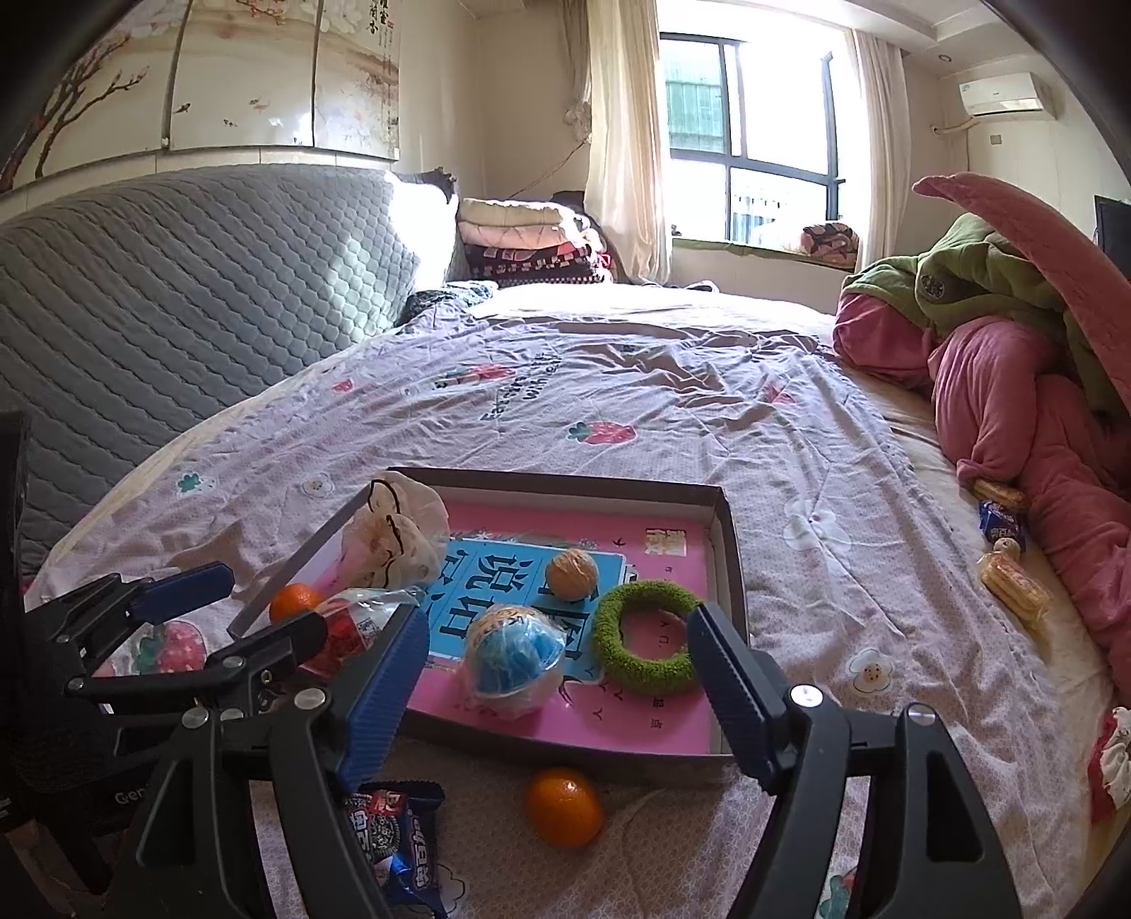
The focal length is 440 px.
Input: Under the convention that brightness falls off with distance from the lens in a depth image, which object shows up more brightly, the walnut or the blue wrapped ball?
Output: the blue wrapped ball
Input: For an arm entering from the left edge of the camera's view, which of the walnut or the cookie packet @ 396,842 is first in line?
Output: the cookie packet
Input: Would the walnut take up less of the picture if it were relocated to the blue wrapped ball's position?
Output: no
